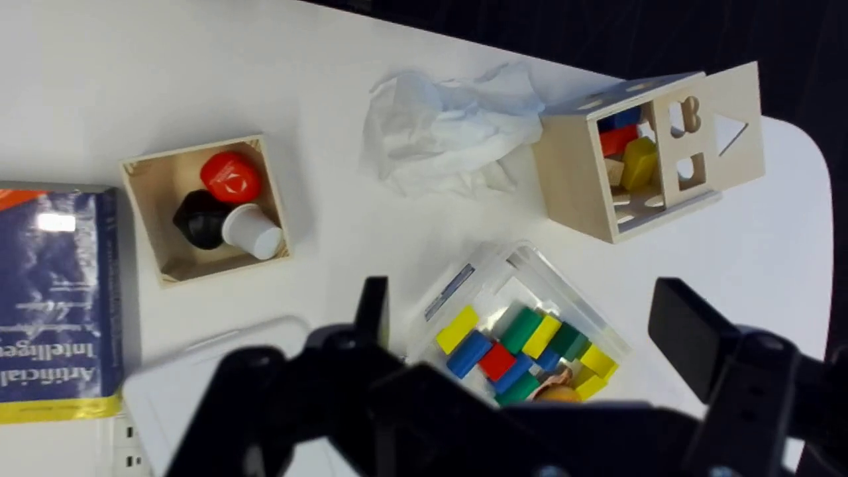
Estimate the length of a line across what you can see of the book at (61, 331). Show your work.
True size ≈ 23.1 cm
Edges: (61, 189), (61, 419)
Size in the image = 419 - 189 = 230 px
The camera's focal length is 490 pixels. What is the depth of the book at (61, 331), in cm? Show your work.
Depth = focal length * true size / size in the image = 490 * 23.1 / 230 = 49.2 cm
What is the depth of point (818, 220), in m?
0.75
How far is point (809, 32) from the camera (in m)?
1.62
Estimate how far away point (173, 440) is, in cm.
54.3
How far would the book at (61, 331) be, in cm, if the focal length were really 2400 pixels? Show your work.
Depth = focal length * true size / size in the image = 2400 * 23.1 / 230 = 241.0 cm
